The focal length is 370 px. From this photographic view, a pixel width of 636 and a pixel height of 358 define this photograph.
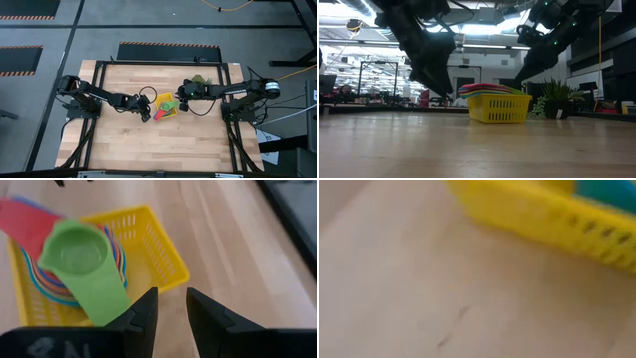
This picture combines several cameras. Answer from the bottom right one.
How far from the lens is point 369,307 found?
6.93 inches

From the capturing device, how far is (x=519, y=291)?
178 mm

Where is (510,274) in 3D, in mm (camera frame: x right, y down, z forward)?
(17, 3, 181)

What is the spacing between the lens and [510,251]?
186 millimetres

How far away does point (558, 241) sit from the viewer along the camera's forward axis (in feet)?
0.587

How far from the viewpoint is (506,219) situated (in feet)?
0.584

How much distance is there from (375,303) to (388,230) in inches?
1.45

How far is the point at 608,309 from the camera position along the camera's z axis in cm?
17.4

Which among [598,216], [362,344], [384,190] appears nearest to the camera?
[598,216]

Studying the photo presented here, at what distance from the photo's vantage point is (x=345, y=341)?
6.71 inches

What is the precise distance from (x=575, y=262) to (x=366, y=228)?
0.103 meters

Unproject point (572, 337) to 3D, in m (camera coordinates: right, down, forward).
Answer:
(0.046, 0.033, 0.170)

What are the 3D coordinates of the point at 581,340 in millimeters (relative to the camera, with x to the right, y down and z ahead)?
(50, 34, 169)

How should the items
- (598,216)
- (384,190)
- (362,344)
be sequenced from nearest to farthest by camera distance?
(598,216) → (362,344) → (384,190)

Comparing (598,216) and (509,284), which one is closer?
(598,216)

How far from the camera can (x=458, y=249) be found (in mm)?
186

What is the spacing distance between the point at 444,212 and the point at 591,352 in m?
0.101

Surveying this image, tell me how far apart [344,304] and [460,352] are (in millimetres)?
57

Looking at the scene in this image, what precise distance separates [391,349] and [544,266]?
8.2 centimetres

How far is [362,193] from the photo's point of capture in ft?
0.647

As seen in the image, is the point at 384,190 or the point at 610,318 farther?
the point at 384,190
